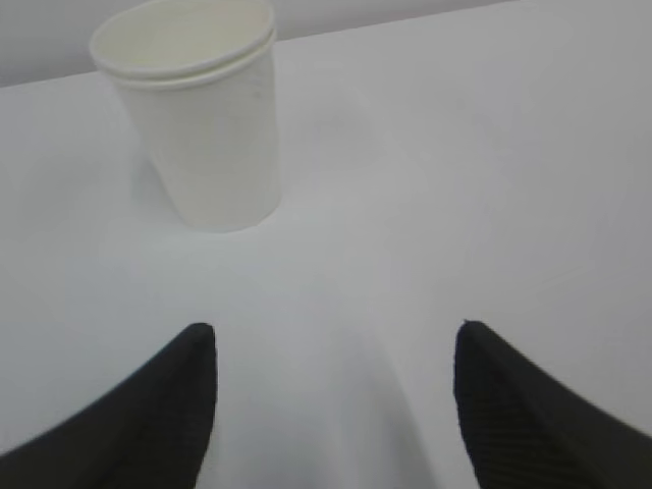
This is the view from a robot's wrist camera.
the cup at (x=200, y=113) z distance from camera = 0.182 metres
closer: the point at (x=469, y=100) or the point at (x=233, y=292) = The point at (x=233, y=292)
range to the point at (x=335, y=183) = 0.253 metres
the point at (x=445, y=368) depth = 0.171 metres
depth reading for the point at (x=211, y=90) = 0.176 metres
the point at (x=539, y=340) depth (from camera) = 0.177 metres
